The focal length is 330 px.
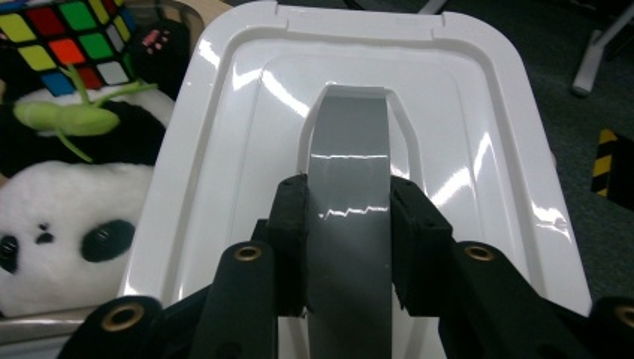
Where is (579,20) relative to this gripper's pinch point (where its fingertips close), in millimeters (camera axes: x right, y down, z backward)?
(1387, -851, -1603)

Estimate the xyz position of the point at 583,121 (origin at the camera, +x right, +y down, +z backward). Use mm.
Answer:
(1101, -236, -1328)

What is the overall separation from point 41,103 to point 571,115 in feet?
5.559

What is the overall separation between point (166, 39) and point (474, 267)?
0.751 ft

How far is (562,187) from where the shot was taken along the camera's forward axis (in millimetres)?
1153

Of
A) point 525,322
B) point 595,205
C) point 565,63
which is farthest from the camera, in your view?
point 565,63

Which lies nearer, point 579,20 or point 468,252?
point 468,252

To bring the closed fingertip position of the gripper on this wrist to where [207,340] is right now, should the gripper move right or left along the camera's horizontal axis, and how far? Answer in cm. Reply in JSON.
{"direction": "left", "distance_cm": 2.5}

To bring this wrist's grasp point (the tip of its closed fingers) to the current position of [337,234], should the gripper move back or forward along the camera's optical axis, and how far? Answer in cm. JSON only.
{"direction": "back", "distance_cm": 2.4}

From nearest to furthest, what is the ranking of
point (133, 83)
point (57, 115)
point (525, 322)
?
point (525, 322)
point (57, 115)
point (133, 83)

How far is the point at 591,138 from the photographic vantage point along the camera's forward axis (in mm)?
1286

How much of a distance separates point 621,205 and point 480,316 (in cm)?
149.8

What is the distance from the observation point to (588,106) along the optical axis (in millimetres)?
1379

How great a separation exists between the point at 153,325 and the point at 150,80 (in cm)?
21.3

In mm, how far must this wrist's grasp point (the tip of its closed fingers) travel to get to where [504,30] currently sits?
1907

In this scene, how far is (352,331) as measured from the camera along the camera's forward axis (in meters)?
0.085

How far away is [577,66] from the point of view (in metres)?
1.512

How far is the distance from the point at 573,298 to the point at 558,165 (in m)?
1.370

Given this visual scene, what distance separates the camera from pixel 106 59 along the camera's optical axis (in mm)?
215

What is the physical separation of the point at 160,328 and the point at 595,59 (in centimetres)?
204.6

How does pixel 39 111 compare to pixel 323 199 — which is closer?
pixel 323 199

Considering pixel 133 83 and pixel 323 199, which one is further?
pixel 133 83

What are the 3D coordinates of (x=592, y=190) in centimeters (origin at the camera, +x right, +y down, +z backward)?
(99.0, 4.1, -115.5)

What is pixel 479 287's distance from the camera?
0.194ft

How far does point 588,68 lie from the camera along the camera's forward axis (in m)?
1.463

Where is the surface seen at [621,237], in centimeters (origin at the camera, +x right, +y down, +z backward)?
(100.9, 19.2, -107.0)

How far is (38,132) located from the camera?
0.669 ft
